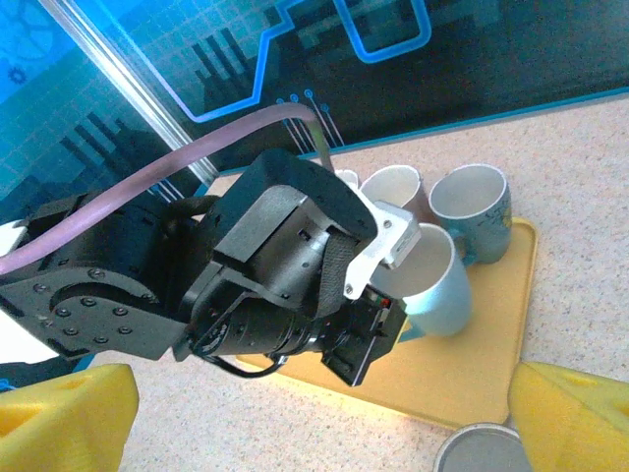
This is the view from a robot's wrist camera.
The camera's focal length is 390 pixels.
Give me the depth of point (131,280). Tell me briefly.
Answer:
Roughly 6.5 inches from the viewpoint.
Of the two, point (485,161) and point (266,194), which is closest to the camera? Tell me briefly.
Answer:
The closer one is point (266,194).
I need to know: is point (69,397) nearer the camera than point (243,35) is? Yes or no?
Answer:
yes
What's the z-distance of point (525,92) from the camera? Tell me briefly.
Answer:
Close to 24.3 inches.
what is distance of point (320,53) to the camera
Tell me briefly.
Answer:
Somewhere near 27.2 inches.
